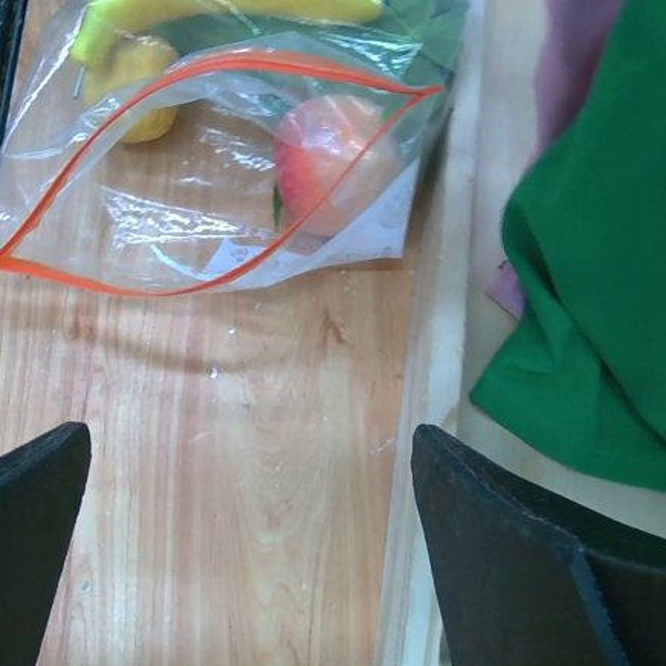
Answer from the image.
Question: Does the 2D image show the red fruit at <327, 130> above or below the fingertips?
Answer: above

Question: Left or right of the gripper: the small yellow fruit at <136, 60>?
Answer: left

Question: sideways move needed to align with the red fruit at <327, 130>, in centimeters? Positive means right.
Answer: +3

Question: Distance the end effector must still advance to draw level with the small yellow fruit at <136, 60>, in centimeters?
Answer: 25

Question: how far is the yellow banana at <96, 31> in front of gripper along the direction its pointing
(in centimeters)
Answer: 25

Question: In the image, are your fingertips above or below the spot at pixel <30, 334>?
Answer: below

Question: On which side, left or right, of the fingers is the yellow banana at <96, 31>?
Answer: left

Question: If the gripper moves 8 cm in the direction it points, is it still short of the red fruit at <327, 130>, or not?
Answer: yes

